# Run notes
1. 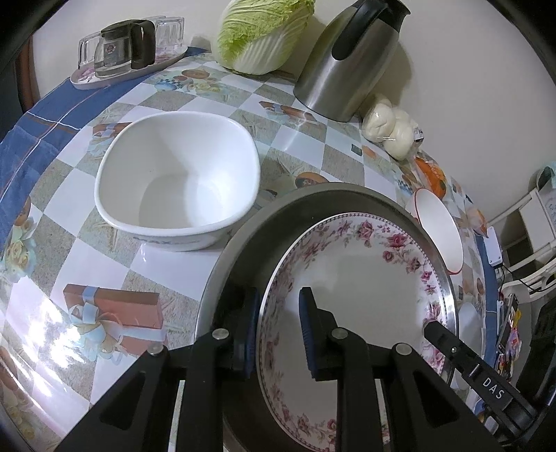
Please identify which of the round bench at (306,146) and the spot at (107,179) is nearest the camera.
The spot at (107,179).

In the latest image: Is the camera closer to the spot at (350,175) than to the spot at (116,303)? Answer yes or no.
No.

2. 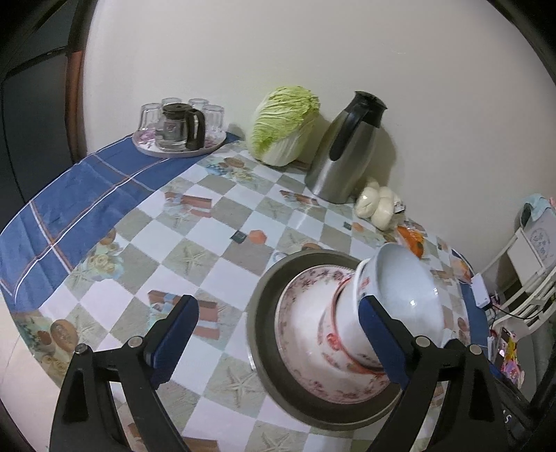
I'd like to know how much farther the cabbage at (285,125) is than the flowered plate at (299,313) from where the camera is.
179mm.

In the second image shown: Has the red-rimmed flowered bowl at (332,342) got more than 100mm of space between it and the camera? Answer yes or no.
Yes.

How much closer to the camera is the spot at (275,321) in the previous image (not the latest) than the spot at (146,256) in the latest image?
148mm.

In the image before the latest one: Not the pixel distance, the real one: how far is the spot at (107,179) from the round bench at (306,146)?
230mm.

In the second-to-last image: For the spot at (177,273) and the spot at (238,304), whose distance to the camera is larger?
The spot at (177,273).

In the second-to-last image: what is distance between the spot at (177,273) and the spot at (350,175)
235mm.

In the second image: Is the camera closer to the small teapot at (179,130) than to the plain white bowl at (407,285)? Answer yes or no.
No.

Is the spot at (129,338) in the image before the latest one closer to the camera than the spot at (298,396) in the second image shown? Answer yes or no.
Yes.

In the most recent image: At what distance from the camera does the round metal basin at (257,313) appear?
202mm.

